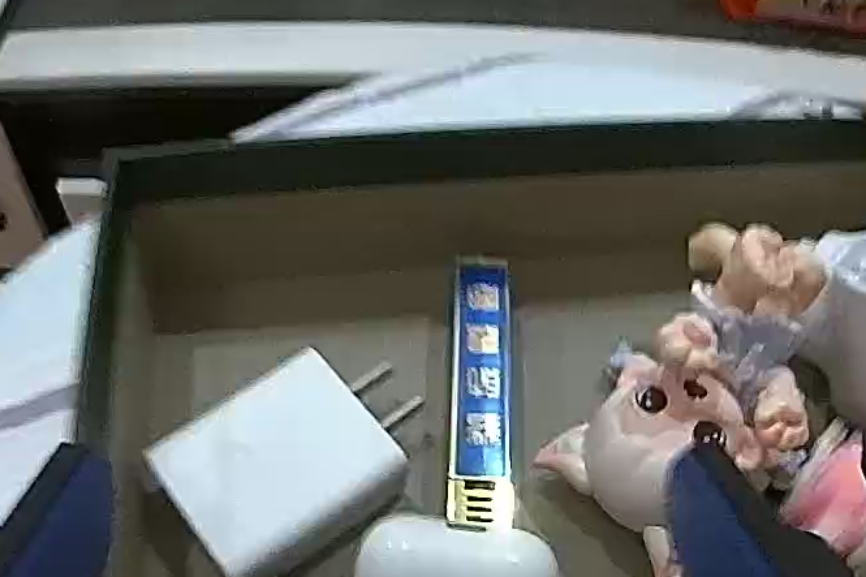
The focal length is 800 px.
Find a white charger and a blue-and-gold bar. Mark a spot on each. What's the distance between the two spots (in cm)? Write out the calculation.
White charger: pixel (271, 486), depth ≈ 17.1 cm
Blue-and-gold bar: pixel (482, 395), depth ≈ 18.8 cm
Offset in the image plane ≈ 5.1 cm
Depth offset = 18.8 - 17.1 = 1.7 cm
Straight-line distance = sqrt(offset in the image plane^2 + depth offset^2) = sqrt(5.1^2 + 1.7^2) = 5.4 cm
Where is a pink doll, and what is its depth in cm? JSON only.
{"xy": [716, 408], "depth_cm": 16.5}
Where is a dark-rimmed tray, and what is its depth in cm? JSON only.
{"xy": [664, 141], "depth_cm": 20.6}
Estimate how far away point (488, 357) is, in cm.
19.4
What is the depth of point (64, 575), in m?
0.09
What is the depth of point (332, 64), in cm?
77.1
